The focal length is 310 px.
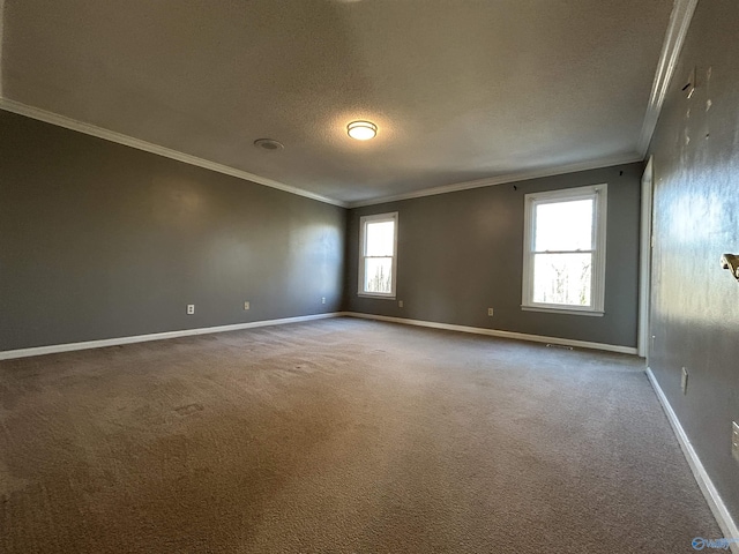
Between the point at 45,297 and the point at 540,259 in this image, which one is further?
the point at 540,259

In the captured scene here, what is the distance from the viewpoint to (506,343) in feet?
14.2

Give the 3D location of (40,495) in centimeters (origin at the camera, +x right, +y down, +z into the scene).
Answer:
(-132, 88, 125)

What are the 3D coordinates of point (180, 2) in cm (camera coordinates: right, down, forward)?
(-112, -163, 184)

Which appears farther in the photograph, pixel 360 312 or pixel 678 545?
pixel 360 312

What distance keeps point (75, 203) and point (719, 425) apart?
5340 millimetres

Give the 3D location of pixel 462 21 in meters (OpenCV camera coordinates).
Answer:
(0.57, -1.57, 1.90)

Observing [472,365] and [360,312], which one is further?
[360,312]

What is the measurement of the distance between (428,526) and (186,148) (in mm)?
4678

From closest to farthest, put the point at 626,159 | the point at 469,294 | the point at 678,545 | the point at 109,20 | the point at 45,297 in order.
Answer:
the point at 678,545 < the point at 109,20 < the point at 45,297 < the point at 626,159 < the point at 469,294

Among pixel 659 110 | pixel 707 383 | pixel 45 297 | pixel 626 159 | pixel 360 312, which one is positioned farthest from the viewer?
pixel 360 312

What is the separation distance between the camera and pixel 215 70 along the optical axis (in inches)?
95.4

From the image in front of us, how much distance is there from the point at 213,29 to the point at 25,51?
1.49 meters

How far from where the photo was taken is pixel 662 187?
8.62 feet

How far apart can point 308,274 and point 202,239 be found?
2066 millimetres

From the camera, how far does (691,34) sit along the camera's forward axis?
1.80 metres

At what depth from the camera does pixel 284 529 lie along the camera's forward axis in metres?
1.11

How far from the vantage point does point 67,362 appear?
297 cm

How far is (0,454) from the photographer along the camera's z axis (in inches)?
59.9

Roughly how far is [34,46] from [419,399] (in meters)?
3.76

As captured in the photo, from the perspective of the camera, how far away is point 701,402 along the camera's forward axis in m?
1.49

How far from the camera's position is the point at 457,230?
5.35 m

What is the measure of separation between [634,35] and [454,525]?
9.71 feet
